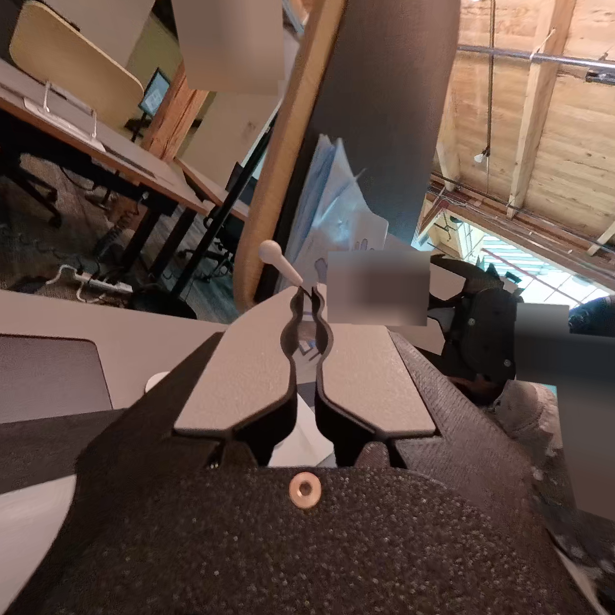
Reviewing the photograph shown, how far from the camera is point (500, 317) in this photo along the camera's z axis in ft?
0.700

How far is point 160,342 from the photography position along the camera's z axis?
0.335m

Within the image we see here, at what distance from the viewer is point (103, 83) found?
1024 mm

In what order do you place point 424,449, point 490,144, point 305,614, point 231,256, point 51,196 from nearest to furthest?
point 305,614 → point 424,449 → point 51,196 → point 231,256 → point 490,144

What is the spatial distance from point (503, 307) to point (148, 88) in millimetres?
2735

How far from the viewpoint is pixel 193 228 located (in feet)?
11.473

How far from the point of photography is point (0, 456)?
165 millimetres

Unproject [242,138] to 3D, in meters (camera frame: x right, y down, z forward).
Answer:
(-1.094, -2.826, 4.409)

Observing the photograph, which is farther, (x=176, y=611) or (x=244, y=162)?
(x=244, y=162)

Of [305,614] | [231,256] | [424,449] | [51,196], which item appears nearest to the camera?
[305,614]

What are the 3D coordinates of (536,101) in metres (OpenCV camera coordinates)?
(2.247, -2.033, 2.579)

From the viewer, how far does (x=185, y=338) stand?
14.62 inches

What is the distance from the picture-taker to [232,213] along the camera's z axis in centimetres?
153.2

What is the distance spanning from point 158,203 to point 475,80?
392.5cm

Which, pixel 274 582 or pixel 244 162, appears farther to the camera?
pixel 244 162

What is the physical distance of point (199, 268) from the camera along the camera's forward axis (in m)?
2.538

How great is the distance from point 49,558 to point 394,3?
0.321m

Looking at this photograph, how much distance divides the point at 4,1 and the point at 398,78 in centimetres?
231.5

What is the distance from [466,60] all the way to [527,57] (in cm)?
119.3

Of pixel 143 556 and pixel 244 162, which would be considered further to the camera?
pixel 244 162

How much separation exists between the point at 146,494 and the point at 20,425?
0.216m

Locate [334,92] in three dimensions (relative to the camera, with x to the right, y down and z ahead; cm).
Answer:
(1.6, -13.0, 15.9)

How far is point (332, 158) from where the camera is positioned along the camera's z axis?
0.162m
